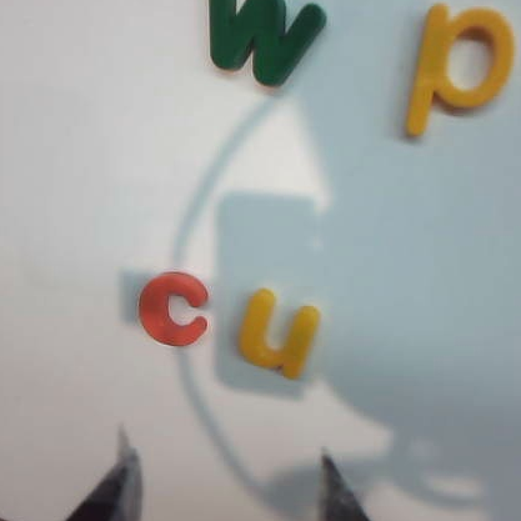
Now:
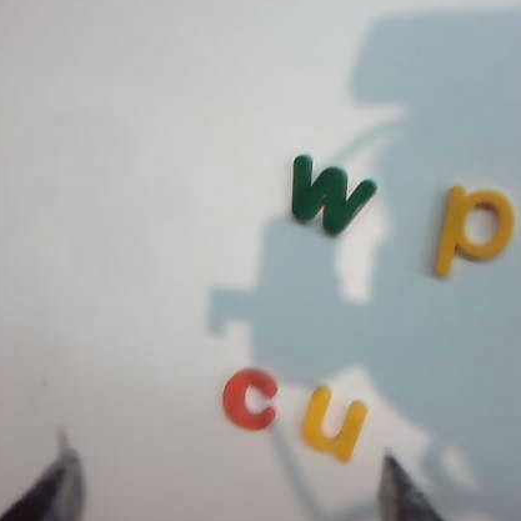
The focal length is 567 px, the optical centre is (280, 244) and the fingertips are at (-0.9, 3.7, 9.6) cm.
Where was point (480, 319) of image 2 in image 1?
[466, 193]
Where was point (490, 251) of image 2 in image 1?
[481, 99]
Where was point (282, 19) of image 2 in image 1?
out of view
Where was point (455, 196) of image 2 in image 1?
[435, 22]
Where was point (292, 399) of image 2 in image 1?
[227, 302]
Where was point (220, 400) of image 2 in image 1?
[136, 311]
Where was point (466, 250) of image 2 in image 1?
[449, 99]
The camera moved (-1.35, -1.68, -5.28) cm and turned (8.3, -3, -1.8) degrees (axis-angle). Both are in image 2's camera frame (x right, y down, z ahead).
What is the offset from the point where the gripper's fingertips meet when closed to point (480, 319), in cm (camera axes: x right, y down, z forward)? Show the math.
In image 1: (466, 193)
Lens distortion: small
With the camera's turn undone = (466, 193) rotated by (-8.3, 3, 1.8) degrees = (499, 282)
Parallax in y = 282 − 319 = -37 px
Pixels from centre = 282 − 244 = 38 px
Depth = (focal length × move down − pixels from centre × move ahead) ÷ parallax = (567 × (-1.68) − 38 × (-5.28)) ÷ (-37) = (-952.56 − (-200.64)) ÷ (-37) = -751.92 ÷ (-37) = 20.3 cm
Right of the camera = (x − centre x) × depth ÷ focal length = (480 − 280) × 20.3 ÷ 567 = 7.2 cm
Down from the camera = (y − centre y) × depth ÷ focal length = (319 − 244) × 20.3 ÷ 567 = 2.7 cm
From the fingertips = (right, down, depth) − fingertips = (7.2, 2.7, 20.3) − (-0.9, 3.7, 9.6) = (8.1, -1.0, 10.7) cm
Between the fingers? no
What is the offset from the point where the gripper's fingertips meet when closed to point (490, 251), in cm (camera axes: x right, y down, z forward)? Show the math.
In image 1: (481, 99)
Lens distortion: small
With the camera's turn undone = (481, 99) rotated by (-8.3, 3, 1.8) degrees = (513, 189)
Parallax in y = 189 − 251 = -62 px
Pixels from centre = 189 − 244 = -55 px
Depth = (focal length × move down − pixels from centre × move ahead) ÷ parallax = (567 × (-1.68) − (-55) × (-5.28)) ÷ (-62) = (-952.56 − 290.4) ÷ (-62) = -1242.96 ÷ (-62) = 20.0 cm
Right of the camera = (x − centre x) × depth ÷ focal length = (490 − 280) × 20.0 ÷ 567 = 7.4 cm
Down from the camera = (y − centre y) × depth ÷ focal length = (251 − 244) × 20.0 ÷ 567 = 0.2 cm
From the fingertips = (right, down, depth) − fingertips = (7.4, 0.2, 20.0) − (-0.9, 3.7, 9.6) = (8.3, -3.5, 10.4) cm
Between the fingers? no
